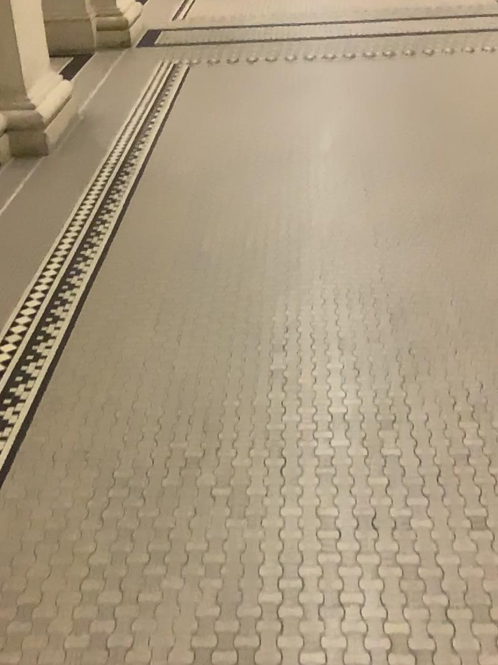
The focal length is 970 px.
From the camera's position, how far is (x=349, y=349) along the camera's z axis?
2.80 meters

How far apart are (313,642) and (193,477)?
1.95 ft

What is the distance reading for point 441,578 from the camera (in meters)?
1.90

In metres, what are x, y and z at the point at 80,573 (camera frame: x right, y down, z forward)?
(-0.35, 0.49, 1.96)

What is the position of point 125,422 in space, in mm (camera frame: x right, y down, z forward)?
(-317, 232, 2482)

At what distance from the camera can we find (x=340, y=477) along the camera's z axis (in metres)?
2.23

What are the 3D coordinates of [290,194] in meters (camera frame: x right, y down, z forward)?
(0.17, -0.57, 4.06)

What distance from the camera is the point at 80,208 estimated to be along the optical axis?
158 inches

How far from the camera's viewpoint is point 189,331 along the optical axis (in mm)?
2944

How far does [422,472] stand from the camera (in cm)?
224

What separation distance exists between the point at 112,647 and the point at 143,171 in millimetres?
2965

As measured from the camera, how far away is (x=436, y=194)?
3986mm

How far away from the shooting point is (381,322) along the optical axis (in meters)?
2.95

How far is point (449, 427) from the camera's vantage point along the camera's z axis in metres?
2.41
